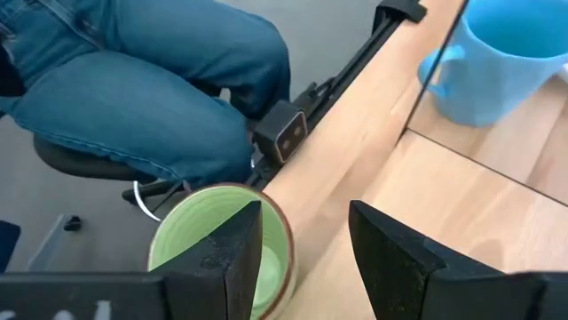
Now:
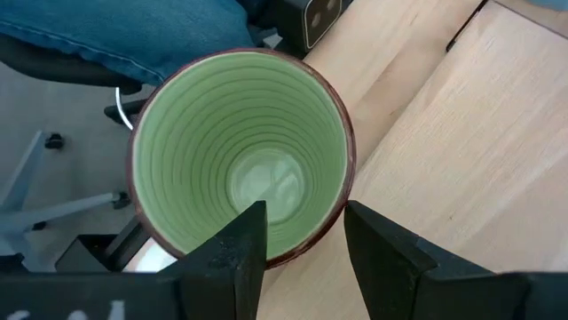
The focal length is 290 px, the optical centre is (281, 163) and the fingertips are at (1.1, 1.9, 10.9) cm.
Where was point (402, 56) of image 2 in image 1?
[356, 165]
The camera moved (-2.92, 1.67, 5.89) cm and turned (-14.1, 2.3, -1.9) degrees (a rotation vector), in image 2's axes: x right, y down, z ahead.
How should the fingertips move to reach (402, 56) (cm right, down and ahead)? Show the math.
Match in image 1: (356, 165)
Lens distortion: small
Without the rotation = (356, 165) rotated by (14.1, -2.3, 1.9) degrees = (347, 95)
Disparity in x = 347 - 402 = -55 px
Pixels from centre = 347 - 281 = 66 px
Depth = (focal length * move right - pixels from centre * move ahead) / disparity = (290 * (-2.92) - 66 * 5.89) / (-55) = (-846.8 - 388.74) / (-55) = -1235.54 / (-55) = 22.5 cm
Right of the camera = (x - centre x) * depth / focal length = (402 - 281) * 22.5 / 290 = 9.4 cm
Down from the camera = (y - centre y) * depth / focal length = (56 - 163) * 22.5 / 290 = -8.3 cm
Offset = (right, down, depth) - fingertips = (9.4, -8.3, 22.5) - (1.1, 1.9, 10.9) = (8.3, -10.2, 11.6) cm
Between the fingers? no
